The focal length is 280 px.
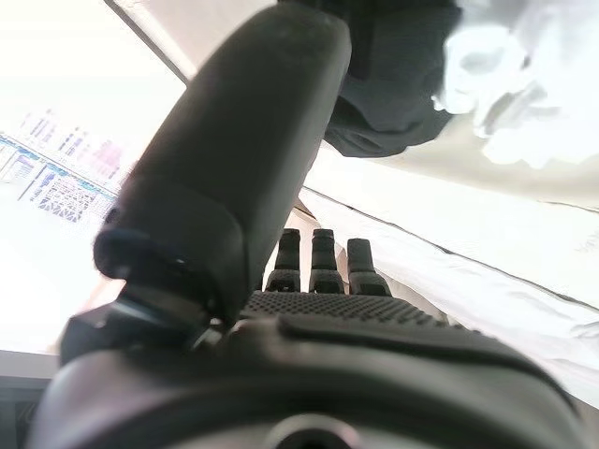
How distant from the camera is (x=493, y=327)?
100.7 cm

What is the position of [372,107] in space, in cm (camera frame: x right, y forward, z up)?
(10.0, 29.9, 12.3)

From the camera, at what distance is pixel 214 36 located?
25.34 inches

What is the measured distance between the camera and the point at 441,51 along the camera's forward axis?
0.244m

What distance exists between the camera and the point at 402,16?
0.230 metres

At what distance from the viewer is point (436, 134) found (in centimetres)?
39.9

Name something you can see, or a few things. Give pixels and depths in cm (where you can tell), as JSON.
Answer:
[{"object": "white cloth", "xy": [509, 93]}, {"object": "black garment", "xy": [392, 102], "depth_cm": 29.1}]

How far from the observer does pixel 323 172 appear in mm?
898

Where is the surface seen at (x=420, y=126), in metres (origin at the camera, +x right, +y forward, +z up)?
(0.174, 0.344, 0.118)

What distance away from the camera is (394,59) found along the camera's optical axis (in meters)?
0.255

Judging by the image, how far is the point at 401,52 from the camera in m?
0.249
